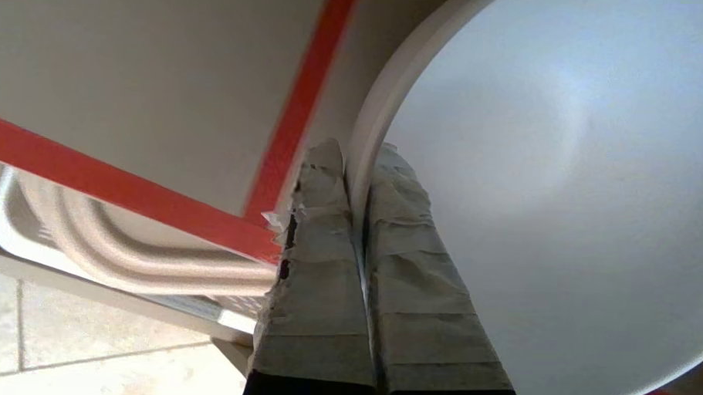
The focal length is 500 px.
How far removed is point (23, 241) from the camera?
0.290 metres

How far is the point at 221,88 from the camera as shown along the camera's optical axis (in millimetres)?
138

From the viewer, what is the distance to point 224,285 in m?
0.242

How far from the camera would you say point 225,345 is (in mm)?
540

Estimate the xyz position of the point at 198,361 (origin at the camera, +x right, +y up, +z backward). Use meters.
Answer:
(-0.199, -0.213, -0.633)

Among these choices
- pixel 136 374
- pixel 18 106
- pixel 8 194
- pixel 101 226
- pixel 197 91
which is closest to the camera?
pixel 18 106

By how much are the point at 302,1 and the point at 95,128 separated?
71 mm

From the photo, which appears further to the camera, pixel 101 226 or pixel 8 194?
pixel 8 194

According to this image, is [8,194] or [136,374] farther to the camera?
[136,374]

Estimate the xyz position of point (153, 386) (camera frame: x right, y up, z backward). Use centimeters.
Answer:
(-24.8, -23.5, -60.3)

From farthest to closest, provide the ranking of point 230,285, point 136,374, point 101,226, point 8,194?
point 136,374 > point 8,194 > point 230,285 > point 101,226

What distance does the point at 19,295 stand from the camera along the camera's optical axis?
0.519m

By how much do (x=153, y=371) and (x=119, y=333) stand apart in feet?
0.221

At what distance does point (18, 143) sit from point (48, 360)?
21.20 inches

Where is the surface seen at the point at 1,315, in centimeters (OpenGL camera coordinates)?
(-38.1, -13.0, -51.1)

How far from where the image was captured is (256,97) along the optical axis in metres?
0.143

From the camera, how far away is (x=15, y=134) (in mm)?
112

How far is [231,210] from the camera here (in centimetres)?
14.1

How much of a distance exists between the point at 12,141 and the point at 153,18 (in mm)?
47

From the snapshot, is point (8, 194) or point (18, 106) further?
point (8, 194)

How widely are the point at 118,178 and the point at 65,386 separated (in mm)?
550

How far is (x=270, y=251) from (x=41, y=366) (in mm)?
534

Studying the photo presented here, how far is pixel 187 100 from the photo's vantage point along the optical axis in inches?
5.25
